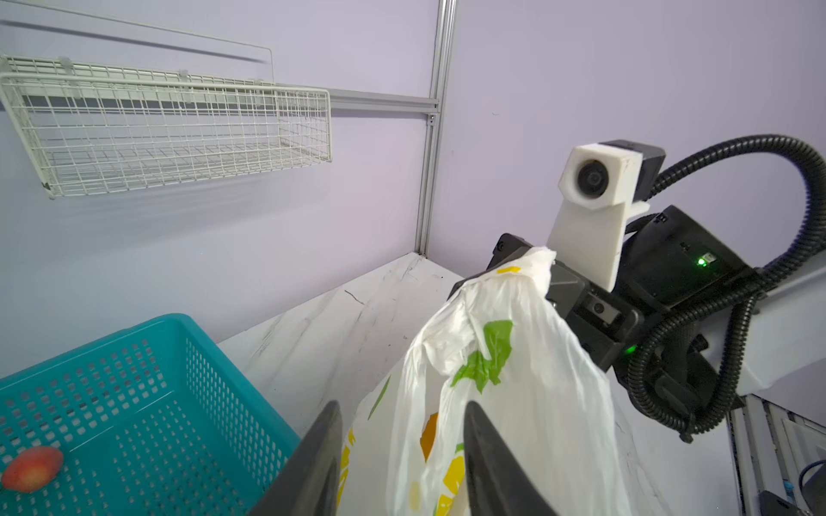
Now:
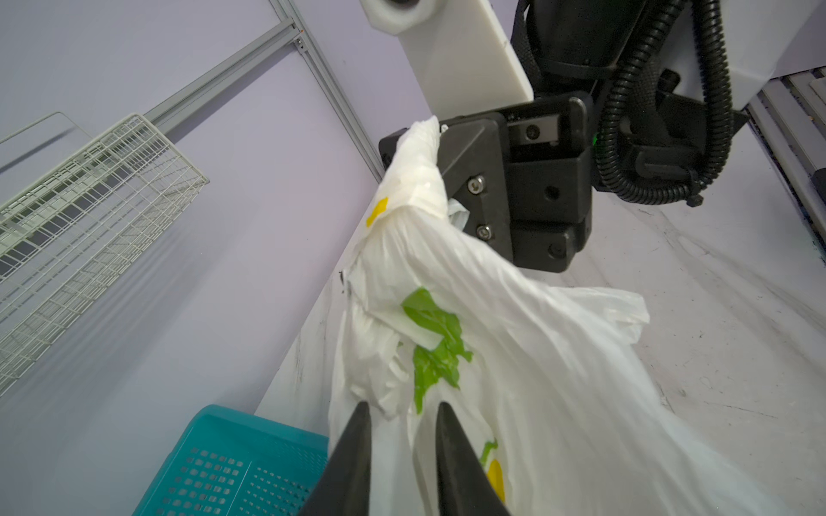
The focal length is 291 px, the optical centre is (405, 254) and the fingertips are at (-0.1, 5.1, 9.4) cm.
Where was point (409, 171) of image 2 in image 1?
[538, 265]
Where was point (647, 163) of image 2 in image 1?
[664, 387]
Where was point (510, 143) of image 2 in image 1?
[582, 302]
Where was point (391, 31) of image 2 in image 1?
[566, 197]
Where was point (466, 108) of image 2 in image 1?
[569, 263]
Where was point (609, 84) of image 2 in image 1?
[660, 316]
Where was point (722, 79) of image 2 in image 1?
[736, 366]
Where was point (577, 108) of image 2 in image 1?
[633, 317]
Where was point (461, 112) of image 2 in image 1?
[565, 263]
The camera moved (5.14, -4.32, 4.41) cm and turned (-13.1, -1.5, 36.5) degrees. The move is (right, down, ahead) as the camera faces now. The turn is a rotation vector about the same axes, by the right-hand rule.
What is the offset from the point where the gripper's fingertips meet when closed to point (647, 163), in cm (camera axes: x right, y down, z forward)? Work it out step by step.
Match in image 1: (664, 387)
Lens distortion: small, but non-square pixels can throw off triangulation
Depth by eye: about 14.9 cm
Right of the camera: about 12.5 cm
Down from the camera: about -4.4 cm
From the fingertips = (right, down, depth) - fingertips = (12.5, -4.4, 14.9) - (-0.1, 5.1, 9.4) = (12.6, -9.5, 5.5) cm
Would the fingertips close on that exact spot? no
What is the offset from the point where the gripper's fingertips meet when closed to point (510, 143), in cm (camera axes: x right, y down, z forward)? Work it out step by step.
Match in image 1: (582, 302)
Lens distortion: small
Corrected for the turn = (582, 302) rotated by (13.1, 1.5, -36.5) degrees = (571, 117)
Disparity in x = 571 - 510 = 61 px
Pixels from centre = 571 - 405 = 166 px
Depth = (focal length * move right - pixels from centre * move ahead) / disparity = (291 * 5.14 - 166 * 4.41) / 61 = (1495.74 - 732.06) / 61 = 763.68 / 61 = 12.5 cm
Right of the camera: about 4.6 cm
Down from the camera: about -4.5 cm
From the fingertips = (right, down, depth) - fingertips = (4.6, -4.5, 12.5) - (-0.1, 5.1, 9.4) = (4.7, -9.6, 3.1) cm
Would the fingertips close on that exact spot? no
